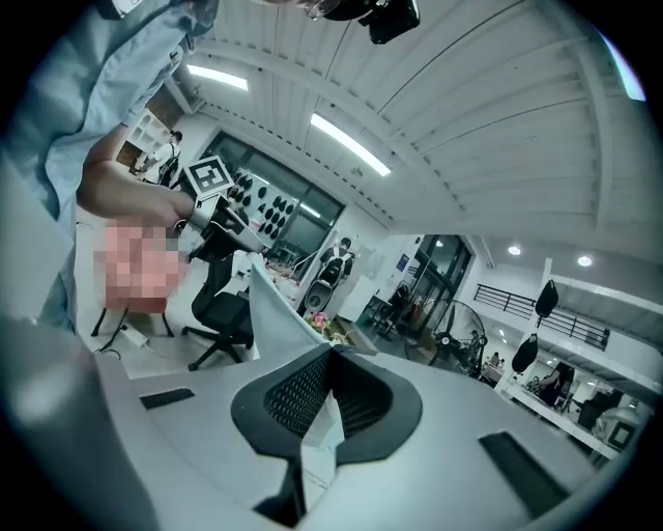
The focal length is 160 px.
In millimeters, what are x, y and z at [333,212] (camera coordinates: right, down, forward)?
(18, -1381, 3681)

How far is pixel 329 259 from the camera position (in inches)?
89.64

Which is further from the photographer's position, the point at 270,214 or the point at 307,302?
the point at 270,214

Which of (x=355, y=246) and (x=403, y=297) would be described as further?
(x=403, y=297)

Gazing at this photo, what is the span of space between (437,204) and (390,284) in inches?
94.50

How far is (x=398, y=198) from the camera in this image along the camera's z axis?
2.721 meters

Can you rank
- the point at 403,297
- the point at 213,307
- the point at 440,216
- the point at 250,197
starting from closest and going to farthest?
the point at 213,307
the point at 440,216
the point at 250,197
the point at 403,297

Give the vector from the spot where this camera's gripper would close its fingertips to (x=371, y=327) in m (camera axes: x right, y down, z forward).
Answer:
(1.000, 1.433, 3.679)

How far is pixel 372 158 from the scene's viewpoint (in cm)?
164.7

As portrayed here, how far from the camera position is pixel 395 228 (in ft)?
11.934

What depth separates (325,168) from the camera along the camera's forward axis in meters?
3.040

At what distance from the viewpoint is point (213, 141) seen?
2.541m

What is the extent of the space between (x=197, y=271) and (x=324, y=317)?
2.555 meters

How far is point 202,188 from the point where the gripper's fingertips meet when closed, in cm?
26.2

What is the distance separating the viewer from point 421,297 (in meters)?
4.969

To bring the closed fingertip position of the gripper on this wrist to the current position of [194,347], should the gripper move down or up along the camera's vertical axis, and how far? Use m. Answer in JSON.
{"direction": "down", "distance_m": 0.578}

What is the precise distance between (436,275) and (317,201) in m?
4.759

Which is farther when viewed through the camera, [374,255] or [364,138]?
[374,255]

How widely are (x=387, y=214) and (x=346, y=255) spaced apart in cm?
200.2

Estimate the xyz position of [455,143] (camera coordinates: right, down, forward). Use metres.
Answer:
(1.291, -1.315, 1.122)

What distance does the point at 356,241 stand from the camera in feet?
10.367

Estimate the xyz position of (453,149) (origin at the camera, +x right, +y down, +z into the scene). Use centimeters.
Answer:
(132.1, -130.0, 120.6)

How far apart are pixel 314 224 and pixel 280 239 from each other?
862mm

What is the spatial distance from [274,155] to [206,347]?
12.162 ft

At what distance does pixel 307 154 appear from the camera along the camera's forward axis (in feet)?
9.315

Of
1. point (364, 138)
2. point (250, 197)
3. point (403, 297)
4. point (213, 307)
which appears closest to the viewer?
point (213, 307)

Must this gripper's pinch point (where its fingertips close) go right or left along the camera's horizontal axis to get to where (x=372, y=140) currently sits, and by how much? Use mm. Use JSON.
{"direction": "right", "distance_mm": 551}
